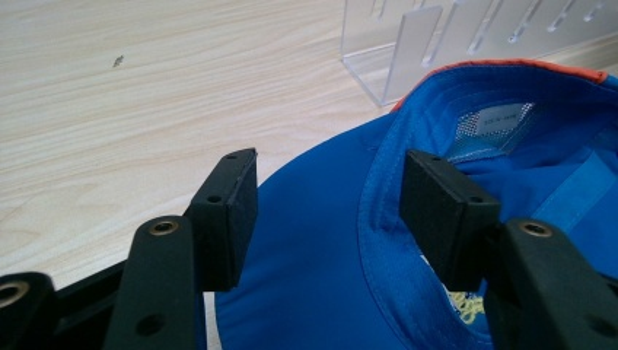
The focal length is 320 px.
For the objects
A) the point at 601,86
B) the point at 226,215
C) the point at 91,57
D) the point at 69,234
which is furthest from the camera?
the point at 91,57

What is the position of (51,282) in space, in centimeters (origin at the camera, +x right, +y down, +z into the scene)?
(-5.0, 2.1, 6.1)

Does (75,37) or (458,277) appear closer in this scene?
(458,277)

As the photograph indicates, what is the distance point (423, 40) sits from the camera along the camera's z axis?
191 millimetres

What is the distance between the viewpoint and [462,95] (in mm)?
178

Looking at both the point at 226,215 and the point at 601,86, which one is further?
the point at 601,86

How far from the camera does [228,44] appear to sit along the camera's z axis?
273mm

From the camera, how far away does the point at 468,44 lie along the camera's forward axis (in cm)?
21.1

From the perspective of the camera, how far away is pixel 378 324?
0.455 feet

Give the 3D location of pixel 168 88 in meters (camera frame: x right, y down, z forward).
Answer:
(-0.107, -0.066, 0.239)

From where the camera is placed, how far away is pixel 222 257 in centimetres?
7.9

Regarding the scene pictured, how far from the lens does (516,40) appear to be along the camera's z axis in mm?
228

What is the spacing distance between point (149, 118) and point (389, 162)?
0.553ft

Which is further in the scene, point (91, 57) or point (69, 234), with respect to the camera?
point (91, 57)

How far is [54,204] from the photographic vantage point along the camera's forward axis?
0.591 feet

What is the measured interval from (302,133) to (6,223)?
17.6cm

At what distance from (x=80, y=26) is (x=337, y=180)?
299mm

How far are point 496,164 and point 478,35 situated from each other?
0.097m

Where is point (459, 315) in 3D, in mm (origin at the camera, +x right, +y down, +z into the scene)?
(65, 61, 136)

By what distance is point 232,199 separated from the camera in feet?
0.258

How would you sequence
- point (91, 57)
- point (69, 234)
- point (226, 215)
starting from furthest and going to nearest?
point (91, 57), point (69, 234), point (226, 215)

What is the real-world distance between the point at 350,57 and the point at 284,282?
0.193 m

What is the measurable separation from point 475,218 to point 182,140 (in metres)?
0.185
